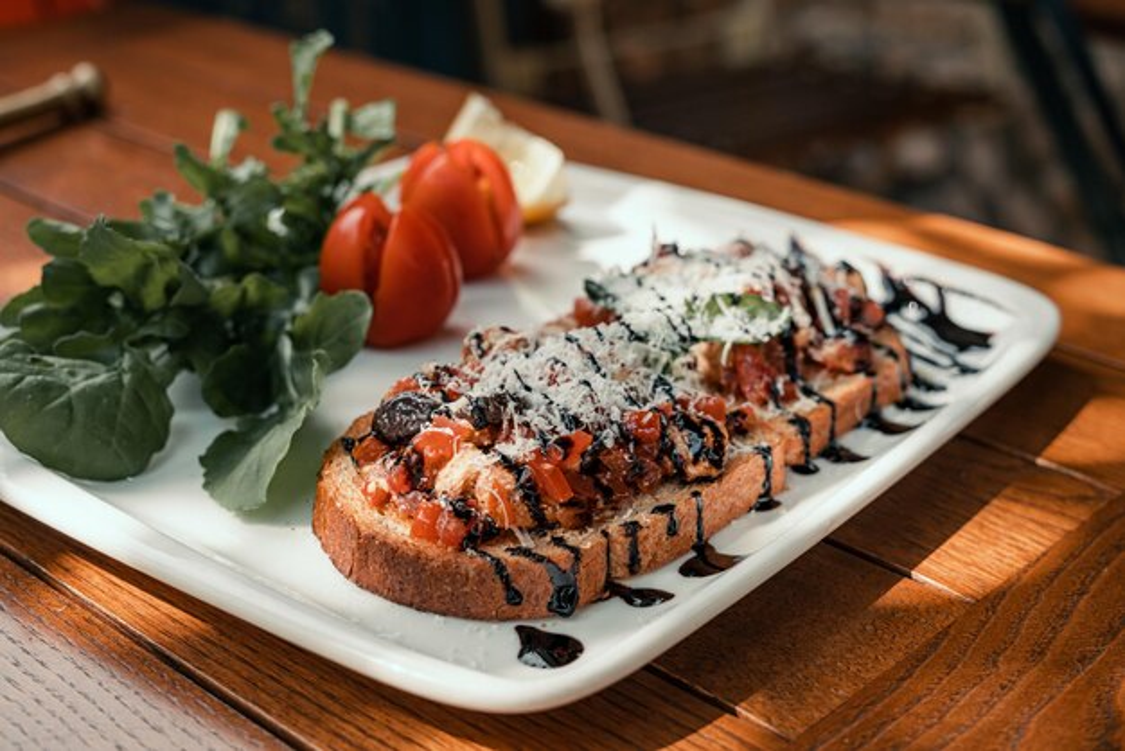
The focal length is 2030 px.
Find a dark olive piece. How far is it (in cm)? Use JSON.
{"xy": [403, 417], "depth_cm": 57.5}
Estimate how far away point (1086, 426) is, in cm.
65.2
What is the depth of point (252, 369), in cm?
64.9
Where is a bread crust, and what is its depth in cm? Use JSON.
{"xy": [599, 548], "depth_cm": 55.2}
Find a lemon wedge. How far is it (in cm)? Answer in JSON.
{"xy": [516, 157], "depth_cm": 81.2}
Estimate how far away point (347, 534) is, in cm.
56.1
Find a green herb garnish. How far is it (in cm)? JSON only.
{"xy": [737, 318], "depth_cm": 61.5}
